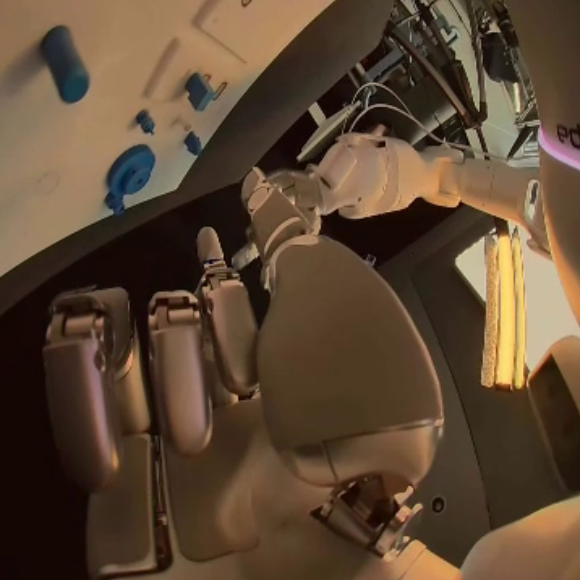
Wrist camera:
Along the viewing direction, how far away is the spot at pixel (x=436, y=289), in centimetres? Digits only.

204.7

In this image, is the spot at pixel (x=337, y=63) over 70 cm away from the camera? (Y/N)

N

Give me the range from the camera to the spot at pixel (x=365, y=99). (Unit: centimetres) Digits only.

115.1

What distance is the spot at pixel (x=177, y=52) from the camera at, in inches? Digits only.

4.5

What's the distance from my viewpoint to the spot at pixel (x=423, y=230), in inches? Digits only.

110.0

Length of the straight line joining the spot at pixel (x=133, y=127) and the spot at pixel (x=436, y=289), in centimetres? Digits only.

255.5

